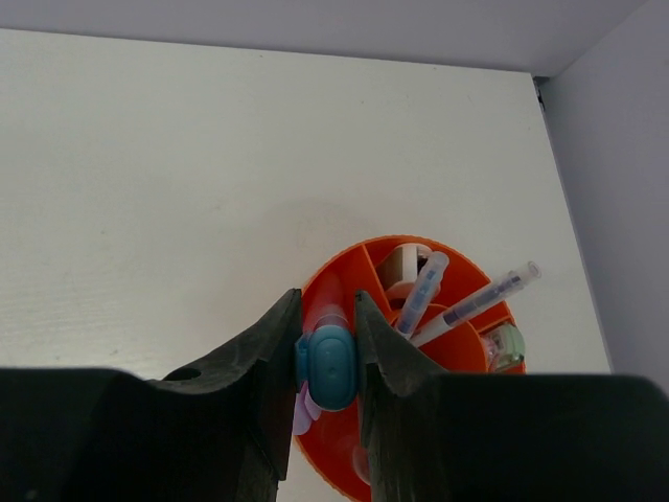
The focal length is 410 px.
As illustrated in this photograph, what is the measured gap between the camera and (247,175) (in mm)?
327

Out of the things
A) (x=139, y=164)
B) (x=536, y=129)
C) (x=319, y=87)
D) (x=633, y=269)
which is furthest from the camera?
(x=536, y=129)

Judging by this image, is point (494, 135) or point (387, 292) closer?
point (387, 292)

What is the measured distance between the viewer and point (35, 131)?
0.951ft

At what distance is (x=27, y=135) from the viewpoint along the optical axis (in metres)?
0.288

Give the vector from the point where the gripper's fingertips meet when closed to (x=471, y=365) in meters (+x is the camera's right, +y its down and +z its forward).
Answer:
(0.075, 0.044, 0.071)

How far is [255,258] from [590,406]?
0.294 meters

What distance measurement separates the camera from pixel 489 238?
379 mm

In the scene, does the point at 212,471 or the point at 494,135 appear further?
the point at 494,135

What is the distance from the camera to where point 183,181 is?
0.311 metres

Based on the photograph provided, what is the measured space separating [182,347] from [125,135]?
0.165 m

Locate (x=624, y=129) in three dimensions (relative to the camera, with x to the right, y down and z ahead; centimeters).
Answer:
(28.0, -11.8, 40.4)

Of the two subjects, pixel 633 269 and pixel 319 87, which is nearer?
pixel 319 87

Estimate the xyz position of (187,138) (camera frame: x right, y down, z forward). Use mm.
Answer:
(-123, -86, 321)

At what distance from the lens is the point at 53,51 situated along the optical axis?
0.307 m

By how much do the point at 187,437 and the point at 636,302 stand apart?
0.470m

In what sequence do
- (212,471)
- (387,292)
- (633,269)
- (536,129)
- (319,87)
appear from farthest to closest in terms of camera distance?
(536,129), (633,269), (319,87), (387,292), (212,471)

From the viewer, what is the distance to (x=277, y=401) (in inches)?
3.55

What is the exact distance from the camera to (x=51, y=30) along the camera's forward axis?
0.312 meters

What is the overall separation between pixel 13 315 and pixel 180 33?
0.799ft

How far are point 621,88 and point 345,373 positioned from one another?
1.474 ft

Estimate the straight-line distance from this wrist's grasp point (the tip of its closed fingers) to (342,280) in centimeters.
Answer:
8.9

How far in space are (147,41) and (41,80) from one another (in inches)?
3.33

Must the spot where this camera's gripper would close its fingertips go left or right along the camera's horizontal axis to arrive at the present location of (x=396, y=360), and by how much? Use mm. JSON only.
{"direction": "right", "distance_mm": 17}

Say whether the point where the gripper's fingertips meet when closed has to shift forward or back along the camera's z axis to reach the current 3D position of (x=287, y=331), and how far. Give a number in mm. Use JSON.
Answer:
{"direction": "back", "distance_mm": 42}

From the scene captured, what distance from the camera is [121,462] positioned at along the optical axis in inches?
1.40

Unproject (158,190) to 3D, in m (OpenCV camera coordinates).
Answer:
(-0.138, -0.042, 0.304)
